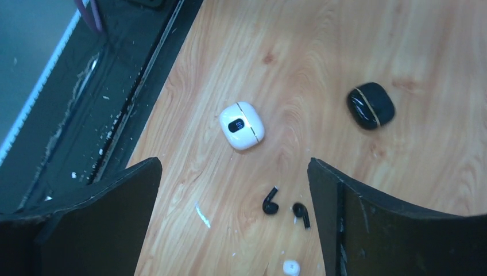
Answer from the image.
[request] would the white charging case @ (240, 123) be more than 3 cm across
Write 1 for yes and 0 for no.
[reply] 1
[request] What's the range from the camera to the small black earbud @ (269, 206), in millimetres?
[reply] approx. 274 mm
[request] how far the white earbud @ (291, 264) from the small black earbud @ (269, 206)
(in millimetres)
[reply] approx. 65 mm
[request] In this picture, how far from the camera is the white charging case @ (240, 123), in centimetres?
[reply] approx. 27.9 cm
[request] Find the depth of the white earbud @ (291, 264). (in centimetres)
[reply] approx. 26.6 cm
